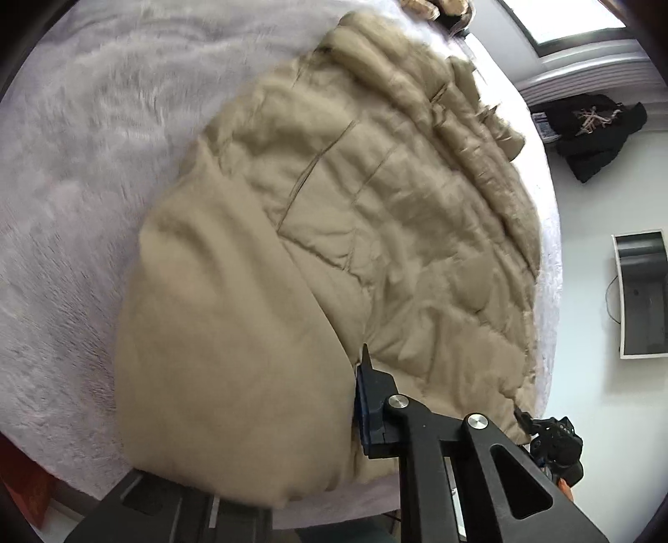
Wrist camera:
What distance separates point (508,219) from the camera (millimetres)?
~304 millimetres.
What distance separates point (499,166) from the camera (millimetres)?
~304 millimetres.
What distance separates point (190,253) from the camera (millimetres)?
~86 millimetres.
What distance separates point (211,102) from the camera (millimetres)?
~166 millimetres.
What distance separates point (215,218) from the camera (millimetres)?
~95 millimetres.
